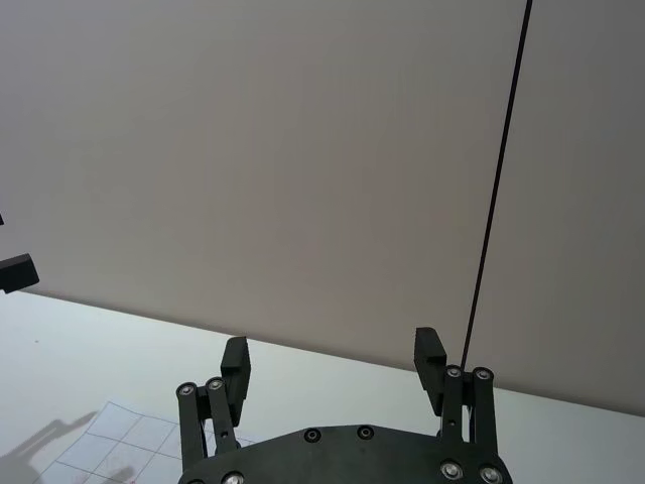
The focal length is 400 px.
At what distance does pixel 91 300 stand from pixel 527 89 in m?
0.634

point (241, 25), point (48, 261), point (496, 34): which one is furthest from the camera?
point (48, 261)

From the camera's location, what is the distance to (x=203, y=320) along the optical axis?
0.549 meters

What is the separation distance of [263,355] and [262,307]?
6.3 cm

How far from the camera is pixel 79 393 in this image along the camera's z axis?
0.424 metres

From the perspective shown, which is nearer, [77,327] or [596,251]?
[596,251]

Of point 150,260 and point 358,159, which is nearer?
point 358,159

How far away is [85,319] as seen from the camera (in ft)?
1.751

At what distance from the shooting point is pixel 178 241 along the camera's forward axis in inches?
20.66

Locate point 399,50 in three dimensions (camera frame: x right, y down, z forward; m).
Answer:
(0.076, -0.192, 0.396)

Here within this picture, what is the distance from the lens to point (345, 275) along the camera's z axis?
0.476 m

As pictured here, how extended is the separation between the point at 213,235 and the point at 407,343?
0.912 feet

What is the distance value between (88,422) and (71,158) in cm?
34.3

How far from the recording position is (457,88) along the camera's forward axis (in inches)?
15.46

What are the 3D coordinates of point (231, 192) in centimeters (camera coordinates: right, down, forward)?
(-11.4, -6.1, 48.5)

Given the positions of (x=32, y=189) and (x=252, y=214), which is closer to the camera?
(x=252, y=214)

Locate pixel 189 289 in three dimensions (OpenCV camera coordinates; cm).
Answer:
(-18.4, 6.6, 54.2)

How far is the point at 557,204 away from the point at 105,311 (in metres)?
0.581

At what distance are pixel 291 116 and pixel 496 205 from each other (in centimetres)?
24.1

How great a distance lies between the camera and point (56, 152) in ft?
1.758

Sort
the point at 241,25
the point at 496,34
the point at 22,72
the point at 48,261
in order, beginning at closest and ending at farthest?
the point at 496,34 → the point at 241,25 → the point at 22,72 → the point at 48,261

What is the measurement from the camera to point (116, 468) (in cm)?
35.5

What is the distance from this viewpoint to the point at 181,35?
0.448 meters
